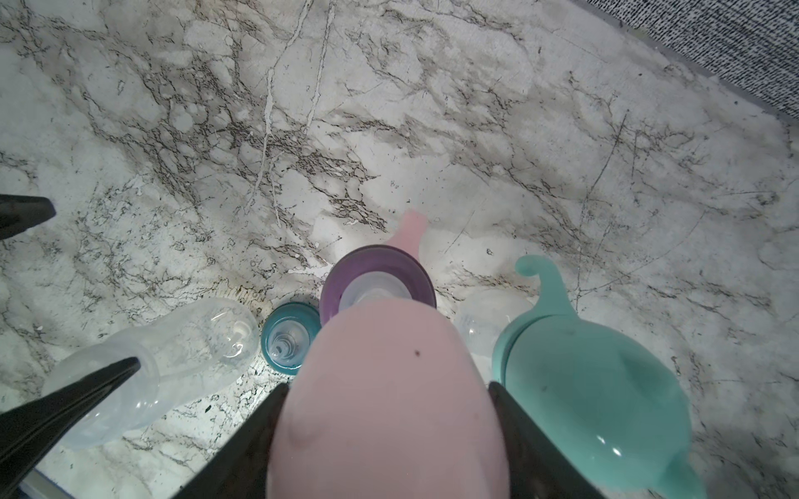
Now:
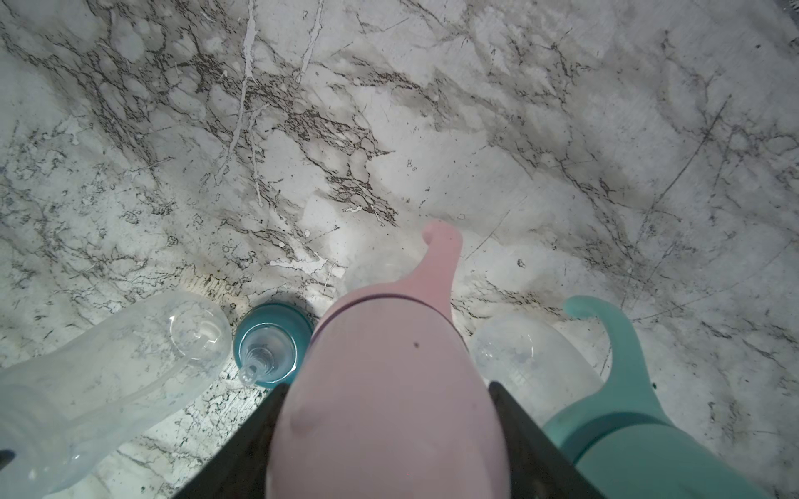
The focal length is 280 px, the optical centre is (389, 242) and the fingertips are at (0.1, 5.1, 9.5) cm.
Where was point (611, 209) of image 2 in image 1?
[554, 202]
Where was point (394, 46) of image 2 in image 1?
[374, 102]
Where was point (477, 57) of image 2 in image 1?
[434, 103]
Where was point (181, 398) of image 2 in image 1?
[216, 396]
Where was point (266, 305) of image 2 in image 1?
[286, 304]
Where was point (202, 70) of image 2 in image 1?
[234, 132]
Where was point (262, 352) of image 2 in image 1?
[285, 337]
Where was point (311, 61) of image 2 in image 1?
[313, 118]
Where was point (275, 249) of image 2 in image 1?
[292, 259]
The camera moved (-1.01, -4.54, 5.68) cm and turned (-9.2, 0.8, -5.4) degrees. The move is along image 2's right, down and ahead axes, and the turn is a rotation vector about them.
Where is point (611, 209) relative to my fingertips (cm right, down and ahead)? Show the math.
In image 1: (554, 202)
Lens distortion: small
With the camera's turn undone = (554, 202) rotated by (9.2, -0.8, 5.4) degrees = (559, 171)
Shift in x = 559 - 611 = -52 px
Pixels from centre = 559 - 389 = 170 px
Depth = (focal length * move right - pixels from centre * move ahead) / shift = (280 * (-1.01) - 170 * 5.68) / (-52) = (-282.8 - 965.6) / (-52) = -1248.4 / (-52) = 24.0 cm
Right of the camera: about 19.1 cm
Down from the camera: about -2.6 cm
Offset = (right, down, depth) - fingertips = (19.1, -2.6, 24.0) - (0.1, 5.1, 9.5) = (19.0, -7.7, 14.5) cm
Between the fingers? no
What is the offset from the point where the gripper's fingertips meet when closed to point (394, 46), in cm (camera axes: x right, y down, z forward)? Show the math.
In image 1: (374, 102)
Lens distortion: small, but non-square pixels can throw off triangulation
Depth by eye: about 22.7 cm
Right of the camera: about 0.5 cm
Down from the camera: about -14.8 cm
Offset = (right, down, depth) - fingertips = (0.5, -14.8, 22.7) - (0.1, 5.1, 9.5) = (0.4, -19.9, 13.2) cm
Between the fingers? no
